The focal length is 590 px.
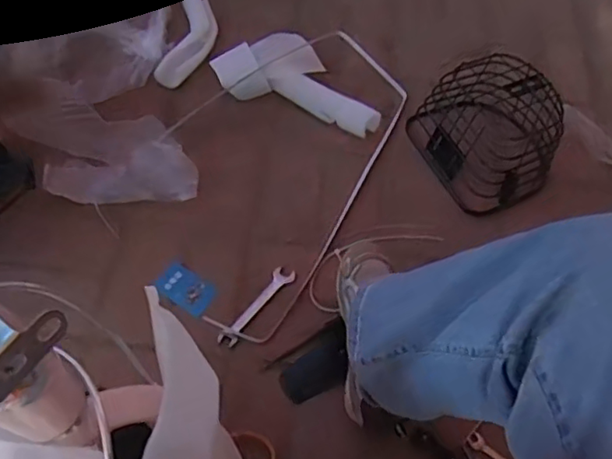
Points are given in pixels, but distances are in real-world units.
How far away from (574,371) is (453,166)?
66.3 cm

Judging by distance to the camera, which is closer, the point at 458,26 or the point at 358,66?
the point at 358,66

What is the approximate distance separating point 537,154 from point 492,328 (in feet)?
2.122

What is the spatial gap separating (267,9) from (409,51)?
1.061 feet

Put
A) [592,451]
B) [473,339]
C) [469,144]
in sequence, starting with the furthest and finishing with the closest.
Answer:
[469,144] > [473,339] > [592,451]

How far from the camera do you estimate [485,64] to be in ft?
3.292

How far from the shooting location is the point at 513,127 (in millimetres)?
1011

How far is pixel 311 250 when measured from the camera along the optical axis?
3.047 ft

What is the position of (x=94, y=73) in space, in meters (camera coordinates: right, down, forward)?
(-0.371, -0.274, 1.042)

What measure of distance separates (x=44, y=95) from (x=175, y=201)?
311mm

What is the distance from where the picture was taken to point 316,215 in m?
0.963

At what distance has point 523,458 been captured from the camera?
1.347 ft

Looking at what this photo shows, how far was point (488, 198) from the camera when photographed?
3.193 ft

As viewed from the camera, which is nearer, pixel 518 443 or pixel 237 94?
pixel 518 443

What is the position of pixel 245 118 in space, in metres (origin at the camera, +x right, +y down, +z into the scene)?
(-0.106, -0.195, 1.044)

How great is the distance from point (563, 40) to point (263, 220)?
2.529 ft

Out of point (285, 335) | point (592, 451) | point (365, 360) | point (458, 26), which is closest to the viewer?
point (592, 451)

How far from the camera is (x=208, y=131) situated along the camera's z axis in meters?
1.015

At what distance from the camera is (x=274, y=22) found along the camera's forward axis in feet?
4.165

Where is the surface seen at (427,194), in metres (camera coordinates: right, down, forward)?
(0.204, -0.060, 0.997)

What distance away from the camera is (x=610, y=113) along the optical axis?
1.144 metres

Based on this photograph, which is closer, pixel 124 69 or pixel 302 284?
pixel 302 284

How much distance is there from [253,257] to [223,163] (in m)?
0.181
